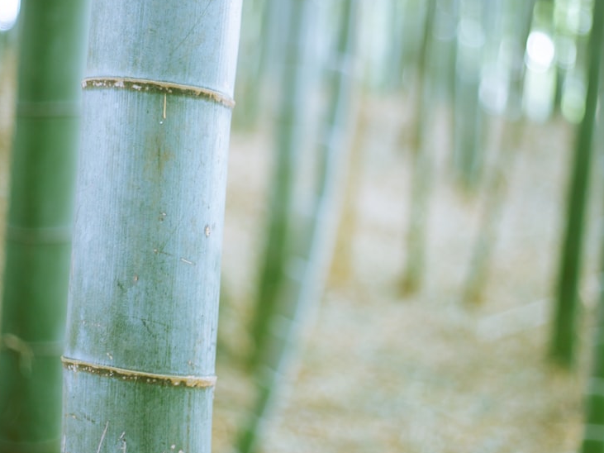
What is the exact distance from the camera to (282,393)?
13.9ft

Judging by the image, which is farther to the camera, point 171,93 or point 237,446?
point 237,446

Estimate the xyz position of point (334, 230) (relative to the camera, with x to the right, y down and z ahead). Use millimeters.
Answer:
(384, 43, 6887)

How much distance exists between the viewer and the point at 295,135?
16.0 ft

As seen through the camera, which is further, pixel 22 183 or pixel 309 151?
pixel 309 151

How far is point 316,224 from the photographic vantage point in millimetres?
2947

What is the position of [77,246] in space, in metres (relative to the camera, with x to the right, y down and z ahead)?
(-0.27, 0.02, 0.71)

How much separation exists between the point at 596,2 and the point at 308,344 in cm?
387

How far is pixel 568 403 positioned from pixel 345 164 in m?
3.50

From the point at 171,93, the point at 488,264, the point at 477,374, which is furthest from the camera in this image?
the point at 488,264

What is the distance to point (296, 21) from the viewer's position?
4712mm

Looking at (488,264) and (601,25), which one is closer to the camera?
(601,25)

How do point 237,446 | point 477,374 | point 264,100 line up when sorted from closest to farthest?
point 237,446
point 477,374
point 264,100

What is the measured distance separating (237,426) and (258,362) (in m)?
0.92

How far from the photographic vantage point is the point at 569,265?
16.2 ft

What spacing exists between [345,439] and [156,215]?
11.2ft

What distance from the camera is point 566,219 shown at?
5.01 meters

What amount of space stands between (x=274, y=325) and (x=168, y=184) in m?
2.36

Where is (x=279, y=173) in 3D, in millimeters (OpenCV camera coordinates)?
(-188, -451, 4886)

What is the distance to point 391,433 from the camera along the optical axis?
12.9 feet

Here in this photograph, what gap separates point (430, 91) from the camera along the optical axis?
7578 mm

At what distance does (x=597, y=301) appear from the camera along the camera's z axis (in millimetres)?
2487

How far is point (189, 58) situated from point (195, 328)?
322 millimetres
